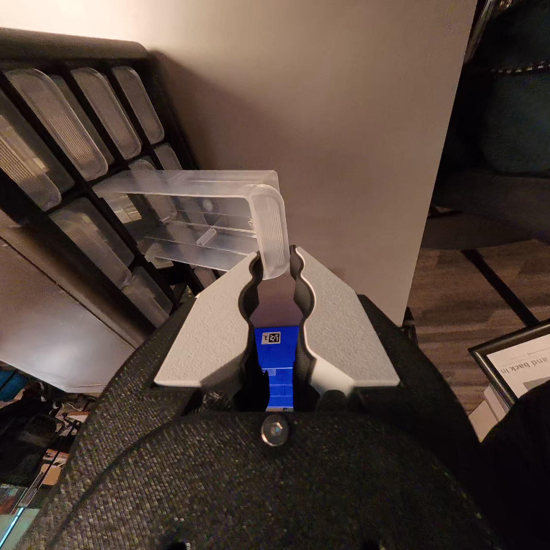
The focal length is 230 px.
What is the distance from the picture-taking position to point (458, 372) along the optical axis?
2.390 m

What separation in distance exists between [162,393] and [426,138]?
0.330m

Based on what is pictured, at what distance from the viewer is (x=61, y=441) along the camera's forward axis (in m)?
3.266

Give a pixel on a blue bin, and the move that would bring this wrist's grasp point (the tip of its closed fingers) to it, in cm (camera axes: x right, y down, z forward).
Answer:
(275, 366), offset (0.1, 18.2, 26.6)

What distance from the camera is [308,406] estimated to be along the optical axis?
351 millimetres

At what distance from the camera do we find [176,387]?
2.47 inches

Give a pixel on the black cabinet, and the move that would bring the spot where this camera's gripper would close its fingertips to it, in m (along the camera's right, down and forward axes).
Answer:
(86, 190), offset (-0.120, -0.037, -0.006)

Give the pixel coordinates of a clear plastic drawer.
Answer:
(193, 220)

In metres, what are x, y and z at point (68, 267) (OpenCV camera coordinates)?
(-0.111, -0.004, 0.123)

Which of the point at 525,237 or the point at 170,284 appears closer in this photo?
the point at 170,284

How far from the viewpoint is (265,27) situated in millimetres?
205

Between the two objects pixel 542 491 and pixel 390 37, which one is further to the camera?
pixel 390 37

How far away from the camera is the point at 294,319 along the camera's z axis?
0.495m

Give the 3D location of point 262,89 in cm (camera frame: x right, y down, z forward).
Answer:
(-1.3, -18.8, 23.4)

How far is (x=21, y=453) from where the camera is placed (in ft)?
8.764

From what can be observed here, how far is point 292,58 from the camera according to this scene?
0.713 ft

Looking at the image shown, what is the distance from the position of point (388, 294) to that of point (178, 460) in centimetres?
44.6

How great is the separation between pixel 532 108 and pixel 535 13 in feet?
0.237

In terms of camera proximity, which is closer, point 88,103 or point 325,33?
point 88,103

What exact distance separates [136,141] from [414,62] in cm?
25.8
